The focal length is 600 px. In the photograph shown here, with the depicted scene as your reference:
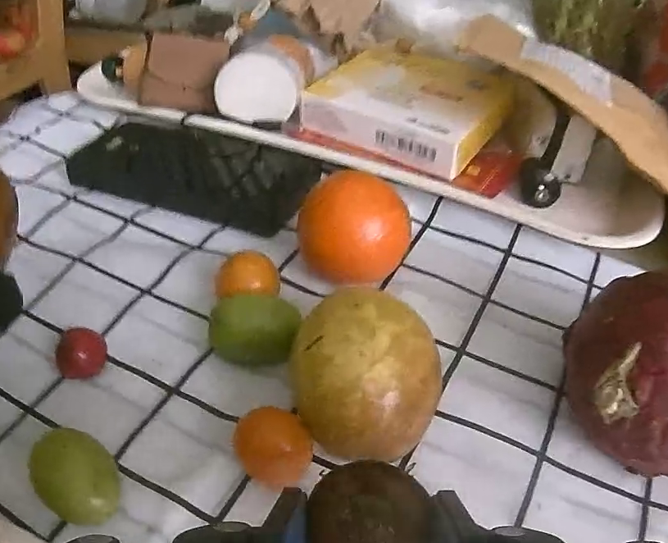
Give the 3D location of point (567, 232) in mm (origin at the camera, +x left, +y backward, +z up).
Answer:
(-123, -311, 23)

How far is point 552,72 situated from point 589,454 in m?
0.20

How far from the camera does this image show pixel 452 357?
0.26 metres

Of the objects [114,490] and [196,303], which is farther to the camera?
[196,303]

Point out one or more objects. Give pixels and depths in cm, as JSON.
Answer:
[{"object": "dark round fruit", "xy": [368, 530], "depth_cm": 12.3}, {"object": "green fruit", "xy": [73, 476], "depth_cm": 17.6}]

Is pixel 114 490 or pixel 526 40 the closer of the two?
pixel 114 490

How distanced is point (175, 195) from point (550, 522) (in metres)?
0.25

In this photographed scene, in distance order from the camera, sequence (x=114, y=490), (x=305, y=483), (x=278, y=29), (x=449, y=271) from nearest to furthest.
1. (x=114, y=490)
2. (x=305, y=483)
3. (x=449, y=271)
4. (x=278, y=29)

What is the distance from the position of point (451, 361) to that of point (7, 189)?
18.5 centimetres

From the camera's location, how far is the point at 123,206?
1.094 feet

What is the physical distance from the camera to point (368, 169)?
0.35 metres

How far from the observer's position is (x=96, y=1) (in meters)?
0.81

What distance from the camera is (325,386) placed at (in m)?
0.19

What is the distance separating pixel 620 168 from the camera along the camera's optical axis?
1.247 ft

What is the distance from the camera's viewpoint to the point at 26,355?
245mm

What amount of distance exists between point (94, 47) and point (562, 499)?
34.86 inches

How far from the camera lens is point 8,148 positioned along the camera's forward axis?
383 millimetres

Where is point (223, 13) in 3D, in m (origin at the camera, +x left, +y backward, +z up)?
(0.082, -0.422, 0.192)
